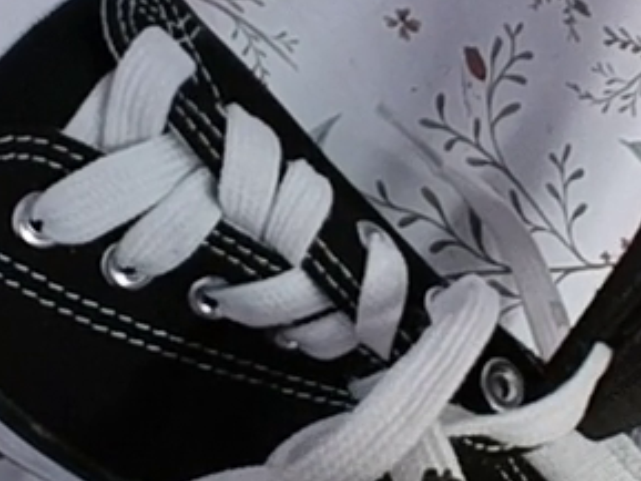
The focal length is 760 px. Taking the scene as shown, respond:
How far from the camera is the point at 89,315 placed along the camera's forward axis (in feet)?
0.411

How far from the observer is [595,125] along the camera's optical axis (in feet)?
0.765

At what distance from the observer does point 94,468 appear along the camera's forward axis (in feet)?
0.403

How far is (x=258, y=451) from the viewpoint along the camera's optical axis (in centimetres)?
13.6

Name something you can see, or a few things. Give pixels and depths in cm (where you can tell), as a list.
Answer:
- shoe (29, 273): 12.0 cm
- white lace strand (340, 462)

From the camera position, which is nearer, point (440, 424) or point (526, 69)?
point (440, 424)

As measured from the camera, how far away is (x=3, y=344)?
119 mm

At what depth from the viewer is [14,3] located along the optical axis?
4.62 inches

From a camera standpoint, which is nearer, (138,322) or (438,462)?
(438,462)

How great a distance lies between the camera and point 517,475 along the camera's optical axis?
0.153m

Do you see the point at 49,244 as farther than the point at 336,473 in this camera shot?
Yes

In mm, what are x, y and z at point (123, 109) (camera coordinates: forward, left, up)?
(117, 32, 21)

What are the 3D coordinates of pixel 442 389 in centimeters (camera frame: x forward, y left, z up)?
(10.3, -1.7, -2.1)

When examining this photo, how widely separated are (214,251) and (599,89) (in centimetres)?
16.7

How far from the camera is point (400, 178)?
0.195m

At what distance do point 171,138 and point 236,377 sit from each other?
1.81 inches

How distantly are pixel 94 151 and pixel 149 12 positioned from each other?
3.2cm

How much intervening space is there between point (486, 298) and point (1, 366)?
0.080 meters
